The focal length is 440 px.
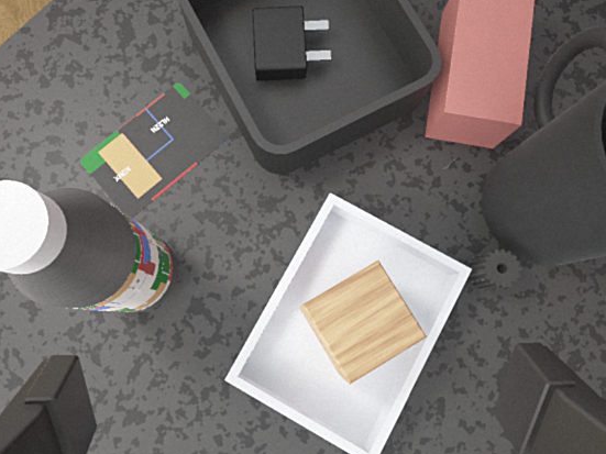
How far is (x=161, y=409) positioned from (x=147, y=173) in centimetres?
15.1

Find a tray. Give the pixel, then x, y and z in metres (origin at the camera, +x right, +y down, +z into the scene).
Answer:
[298,355], at (-0.003, 0.080, 0.268)

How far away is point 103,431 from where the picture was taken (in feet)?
0.84

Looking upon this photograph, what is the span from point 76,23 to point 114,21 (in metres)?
0.03

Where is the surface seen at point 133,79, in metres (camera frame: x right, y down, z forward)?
(-0.117, -0.101, 0.305)

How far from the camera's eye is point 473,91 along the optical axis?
274 mm

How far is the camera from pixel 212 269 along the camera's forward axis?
280 mm

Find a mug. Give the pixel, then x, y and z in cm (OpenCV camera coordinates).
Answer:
[571,172], at (12.2, -2.5, 21.0)

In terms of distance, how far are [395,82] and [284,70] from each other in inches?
3.02

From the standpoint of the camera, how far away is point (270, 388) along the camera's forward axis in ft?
0.86

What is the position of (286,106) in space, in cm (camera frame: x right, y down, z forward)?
(-1.2, -8.1, 30.3)

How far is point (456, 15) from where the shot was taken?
0.937ft

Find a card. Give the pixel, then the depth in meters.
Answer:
(154, 150), 0.294 meters

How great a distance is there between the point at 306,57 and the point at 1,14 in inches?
17.26

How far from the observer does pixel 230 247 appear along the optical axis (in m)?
0.28

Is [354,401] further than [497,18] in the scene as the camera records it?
No

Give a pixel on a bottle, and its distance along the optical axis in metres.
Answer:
(66, 247), 0.157 metres

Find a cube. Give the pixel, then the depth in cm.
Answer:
(362,322), 22.8 cm

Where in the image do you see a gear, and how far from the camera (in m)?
(494, 270), 0.264 m

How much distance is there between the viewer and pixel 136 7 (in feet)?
1.04

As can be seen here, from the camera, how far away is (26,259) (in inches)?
5.47
